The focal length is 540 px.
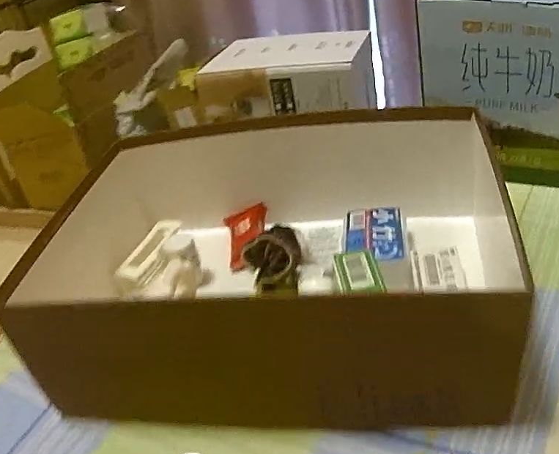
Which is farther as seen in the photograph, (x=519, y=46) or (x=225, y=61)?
(x=225, y=61)

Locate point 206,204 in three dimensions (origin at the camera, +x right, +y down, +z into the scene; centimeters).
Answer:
(-7.4, -2.4, 56.4)

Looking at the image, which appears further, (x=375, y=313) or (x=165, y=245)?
(x=165, y=245)

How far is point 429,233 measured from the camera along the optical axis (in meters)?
0.511

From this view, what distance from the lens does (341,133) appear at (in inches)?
19.53

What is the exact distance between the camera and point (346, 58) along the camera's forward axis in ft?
1.879

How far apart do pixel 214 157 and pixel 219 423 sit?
0.264 metres

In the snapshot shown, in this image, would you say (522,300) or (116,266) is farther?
(116,266)

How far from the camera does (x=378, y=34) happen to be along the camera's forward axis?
156.4cm

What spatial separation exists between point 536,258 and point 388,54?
126.1 cm

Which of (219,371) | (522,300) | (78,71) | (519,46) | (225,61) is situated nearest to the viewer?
(522,300)

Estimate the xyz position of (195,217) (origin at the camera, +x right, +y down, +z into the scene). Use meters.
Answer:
(-0.088, -0.012, 0.574)

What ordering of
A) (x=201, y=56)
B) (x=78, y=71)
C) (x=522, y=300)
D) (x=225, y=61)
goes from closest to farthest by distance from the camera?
(x=522, y=300) → (x=225, y=61) → (x=78, y=71) → (x=201, y=56)

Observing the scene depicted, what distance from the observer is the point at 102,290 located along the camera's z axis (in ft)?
1.599

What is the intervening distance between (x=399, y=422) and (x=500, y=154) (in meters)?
0.340

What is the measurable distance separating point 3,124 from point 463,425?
1251mm

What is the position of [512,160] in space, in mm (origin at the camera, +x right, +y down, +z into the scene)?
(245, -79, 550)

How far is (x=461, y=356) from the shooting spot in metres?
0.291

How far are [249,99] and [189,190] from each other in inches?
5.24

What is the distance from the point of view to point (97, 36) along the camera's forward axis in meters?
1.420

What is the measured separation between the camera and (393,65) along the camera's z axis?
160.2cm

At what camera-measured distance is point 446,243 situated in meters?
0.494

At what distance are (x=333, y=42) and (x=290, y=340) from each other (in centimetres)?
43.5
